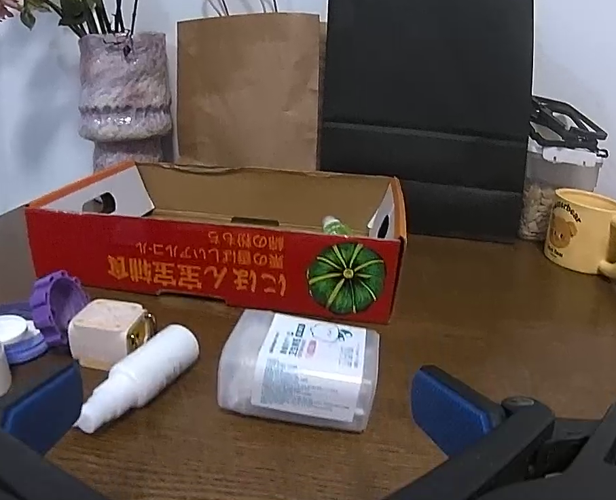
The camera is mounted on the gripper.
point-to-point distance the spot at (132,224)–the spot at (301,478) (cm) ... 24.9
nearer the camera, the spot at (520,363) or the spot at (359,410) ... spot at (359,410)
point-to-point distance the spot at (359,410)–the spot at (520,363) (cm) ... 15.7
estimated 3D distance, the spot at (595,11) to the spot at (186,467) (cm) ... 76.4
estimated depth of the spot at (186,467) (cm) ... 23.5
